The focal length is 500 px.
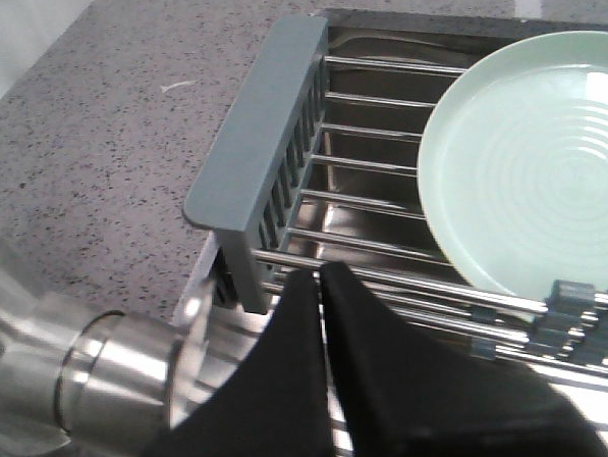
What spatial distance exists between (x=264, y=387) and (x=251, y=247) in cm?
17.6

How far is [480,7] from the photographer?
367 millimetres

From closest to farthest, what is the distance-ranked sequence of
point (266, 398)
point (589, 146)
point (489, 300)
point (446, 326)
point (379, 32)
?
point (266, 398)
point (489, 300)
point (446, 326)
point (589, 146)
point (379, 32)

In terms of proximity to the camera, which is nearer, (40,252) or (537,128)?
(40,252)

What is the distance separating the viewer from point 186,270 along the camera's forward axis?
25.2cm

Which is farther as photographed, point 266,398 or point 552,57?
point 552,57

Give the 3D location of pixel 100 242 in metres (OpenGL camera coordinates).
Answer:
(-0.107, -0.007, -0.264)

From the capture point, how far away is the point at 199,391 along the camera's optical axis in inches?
8.14

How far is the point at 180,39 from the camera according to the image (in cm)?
38.3

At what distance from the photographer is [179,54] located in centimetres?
37.0

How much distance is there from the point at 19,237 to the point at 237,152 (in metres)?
0.124

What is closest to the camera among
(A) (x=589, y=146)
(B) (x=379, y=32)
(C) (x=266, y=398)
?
(C) (x=266, y=398)

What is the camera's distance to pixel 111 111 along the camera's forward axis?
0.329 m

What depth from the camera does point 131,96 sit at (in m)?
0.340

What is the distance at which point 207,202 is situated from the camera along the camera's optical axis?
0.241 metres

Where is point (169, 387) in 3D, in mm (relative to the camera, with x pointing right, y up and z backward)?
(-43, -51, -163)

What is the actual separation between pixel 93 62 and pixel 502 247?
0.978 ft

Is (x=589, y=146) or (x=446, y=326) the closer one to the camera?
(x=446, y=326)

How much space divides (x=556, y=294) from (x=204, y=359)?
0.154 metres

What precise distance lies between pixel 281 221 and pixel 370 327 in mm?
205

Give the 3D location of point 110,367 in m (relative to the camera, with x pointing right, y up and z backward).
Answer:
(-0.061, -0.044, -0.161)

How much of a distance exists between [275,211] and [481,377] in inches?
8.58

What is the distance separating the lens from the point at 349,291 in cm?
10.0
